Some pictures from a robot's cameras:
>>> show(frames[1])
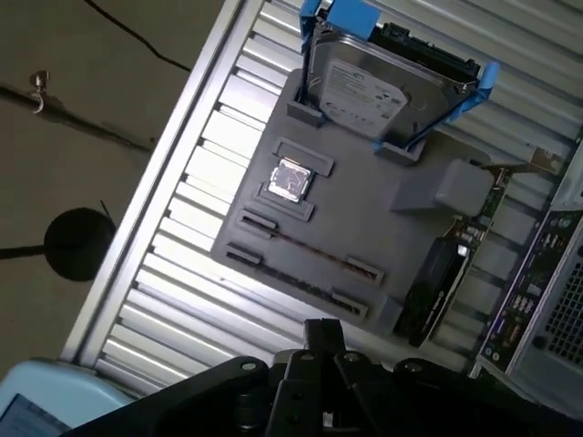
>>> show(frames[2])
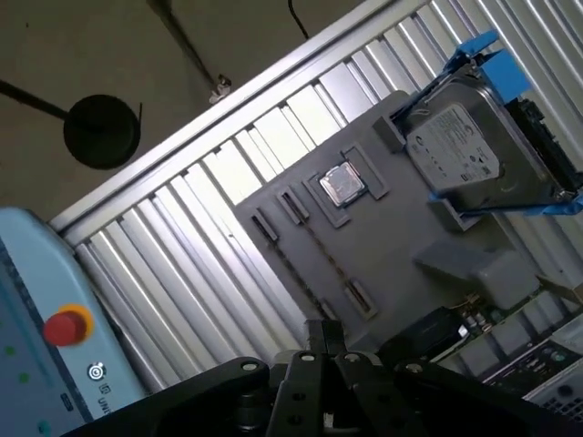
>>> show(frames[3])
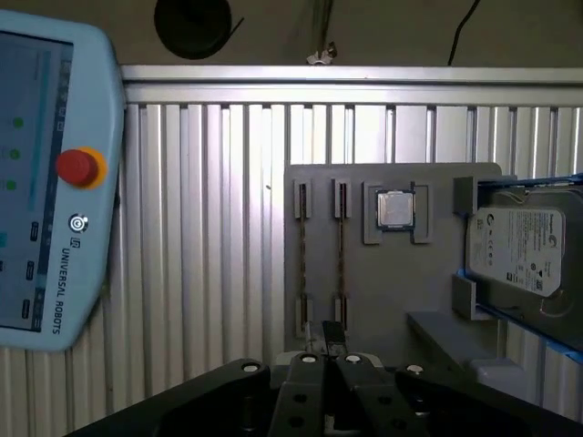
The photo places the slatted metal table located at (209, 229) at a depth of 350 mm.
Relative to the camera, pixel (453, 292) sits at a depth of 345 mm.
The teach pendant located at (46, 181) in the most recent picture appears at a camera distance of 317 mm.
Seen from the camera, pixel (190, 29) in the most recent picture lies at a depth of 1109 mm.
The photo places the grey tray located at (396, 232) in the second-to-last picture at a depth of 351 mm.
